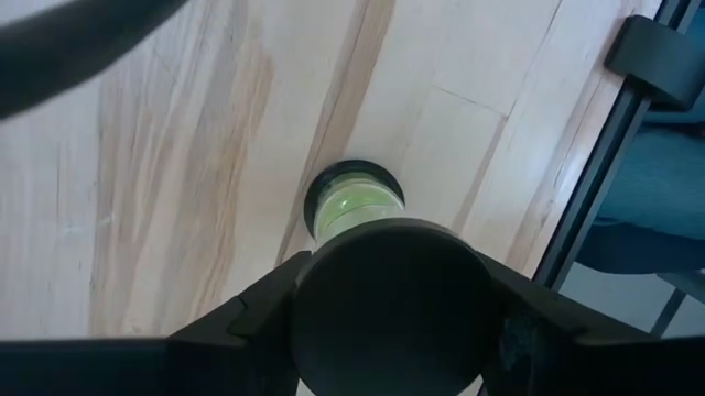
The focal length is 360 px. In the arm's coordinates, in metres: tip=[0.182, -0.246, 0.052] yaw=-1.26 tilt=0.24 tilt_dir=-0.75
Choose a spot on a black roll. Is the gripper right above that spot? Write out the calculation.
Black roll: pixel (388, 303)
Going straight down, the gripper lands at: (387, 263)
Gap right in the image ≈ -0.010 m
Gap up in the image ≈ 0.005 m (measured parallel to the ground, though from here the point appears below the landing spot)
Image right, in the arm's axes = (cos(yaw), sin(yaw)) = (cos(-1.26), sin(-1.26)) = (0.306, -0.952)
Image up, in the arm's axes = (-sin(yaw), cos(yaw)) = (0.952, 0.306)
Move = gap right * image right + gap up * image up = -0.010 * (0.306, -0.952) + 0.005 * (0.952, 0.306) = (0.002, 0.011) m
Goal = tip + move = (0.182, -0.246) + (0.002, 0.011) = (0.184, -0.235) m
Distance to move = sqrt(0.002^2 + 0.011^2) = 0.011 m
Lined up (within 0.02 m)? 0.011 < 0.02, so yes
